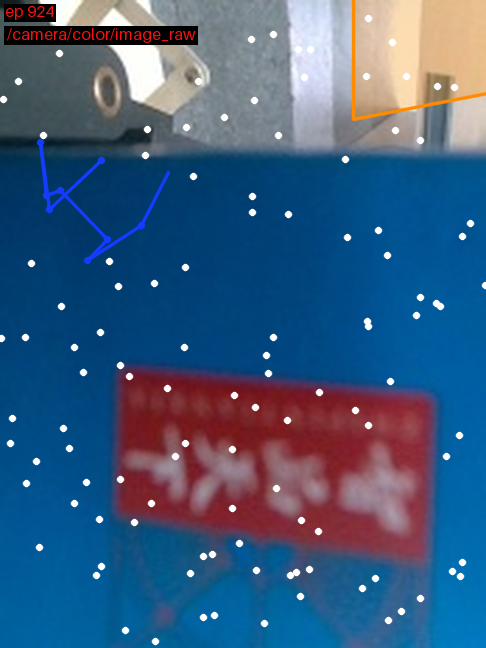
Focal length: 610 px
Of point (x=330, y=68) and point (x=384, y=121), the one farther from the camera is point (x=384, y=121).
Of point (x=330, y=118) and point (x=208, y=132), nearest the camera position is point (x=208, y=132).
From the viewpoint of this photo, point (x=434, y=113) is 1.45 metres away.
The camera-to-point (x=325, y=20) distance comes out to 1.59 metres.
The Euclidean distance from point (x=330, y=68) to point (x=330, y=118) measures 0.16 metres.
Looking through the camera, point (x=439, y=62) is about 1.35 metres away.
